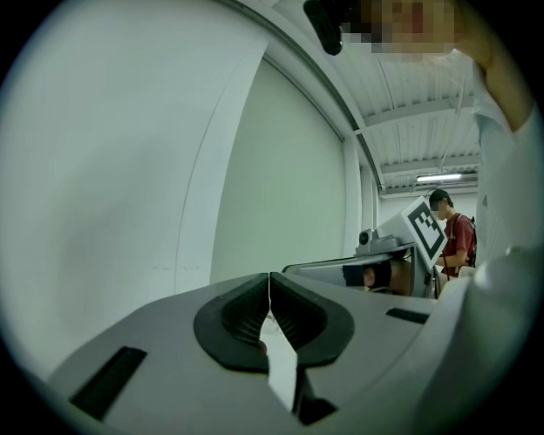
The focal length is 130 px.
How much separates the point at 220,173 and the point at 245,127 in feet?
1.311

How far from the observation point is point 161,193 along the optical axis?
24.9 cm

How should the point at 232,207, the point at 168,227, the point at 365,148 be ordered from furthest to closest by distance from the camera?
the point at 365,148 → the point at 232,207 → the point at 168,227

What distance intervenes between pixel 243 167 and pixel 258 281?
1.869 ft

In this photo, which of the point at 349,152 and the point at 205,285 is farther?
the point at 349,152

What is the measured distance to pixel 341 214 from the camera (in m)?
1.468

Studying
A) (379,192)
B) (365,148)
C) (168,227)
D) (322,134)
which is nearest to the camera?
(168,227)

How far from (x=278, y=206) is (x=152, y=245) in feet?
1.949

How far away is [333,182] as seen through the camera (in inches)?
51.80

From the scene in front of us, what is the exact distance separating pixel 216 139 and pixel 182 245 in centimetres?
30.8

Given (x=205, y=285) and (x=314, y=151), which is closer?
(x=205, y=285)

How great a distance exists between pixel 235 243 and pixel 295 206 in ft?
1.519

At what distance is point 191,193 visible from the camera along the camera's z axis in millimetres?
297

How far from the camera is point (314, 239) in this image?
3.279 feet

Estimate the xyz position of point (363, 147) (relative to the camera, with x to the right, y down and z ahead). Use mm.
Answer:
(1757, -1317, 2028)

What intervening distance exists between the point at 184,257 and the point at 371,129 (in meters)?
2.511

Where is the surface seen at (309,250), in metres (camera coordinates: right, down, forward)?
(0.274, 0.246, 0.942)

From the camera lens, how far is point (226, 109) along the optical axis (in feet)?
1.136

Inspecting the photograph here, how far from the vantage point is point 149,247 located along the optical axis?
9.02 inches

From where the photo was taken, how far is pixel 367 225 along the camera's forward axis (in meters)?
2.182

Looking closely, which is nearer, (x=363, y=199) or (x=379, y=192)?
(x=363, y=199)

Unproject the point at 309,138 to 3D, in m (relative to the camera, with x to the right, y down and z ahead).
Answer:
(0.320, -0.679, 1.001)

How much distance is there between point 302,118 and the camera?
946mm
